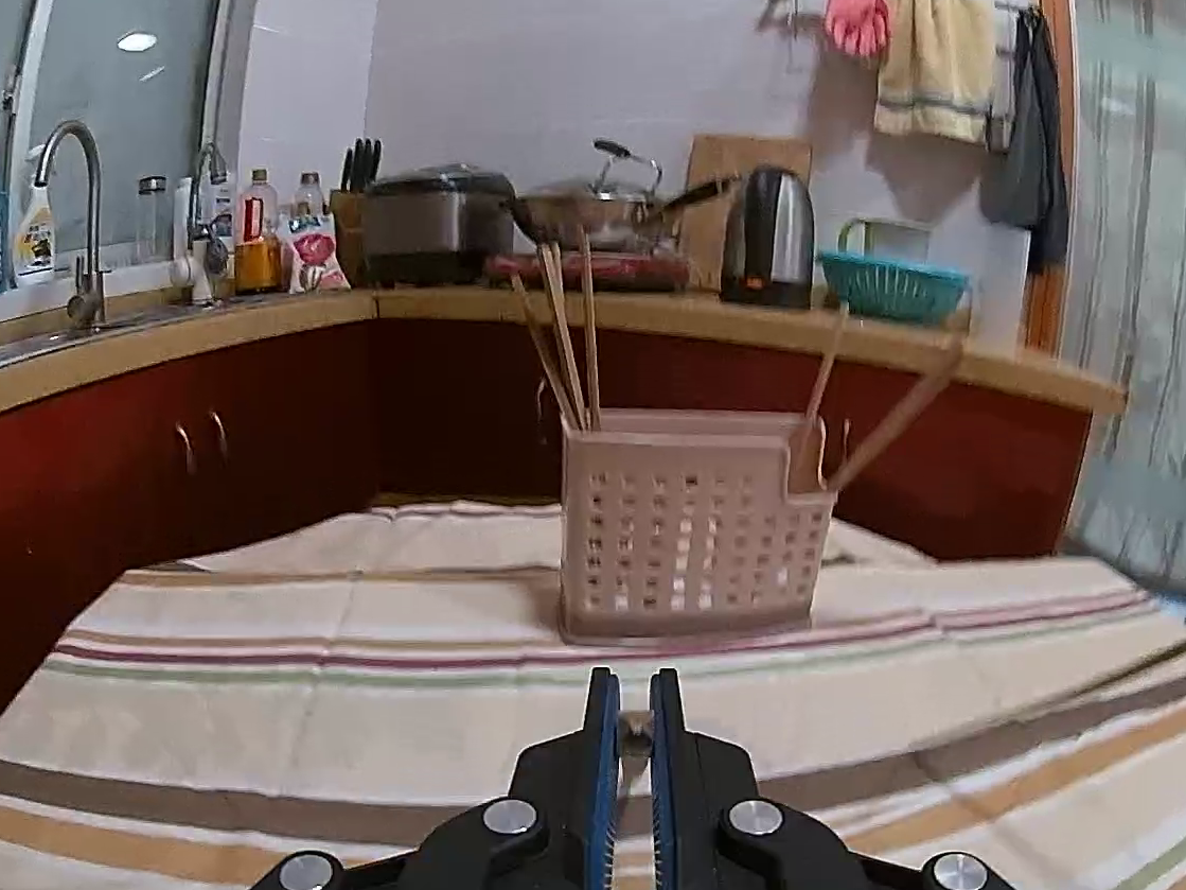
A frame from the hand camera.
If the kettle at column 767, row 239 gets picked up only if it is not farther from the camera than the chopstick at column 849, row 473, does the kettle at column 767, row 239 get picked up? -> no
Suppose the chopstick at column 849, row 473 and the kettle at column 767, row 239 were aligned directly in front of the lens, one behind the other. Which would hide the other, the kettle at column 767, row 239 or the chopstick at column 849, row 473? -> the chopstick
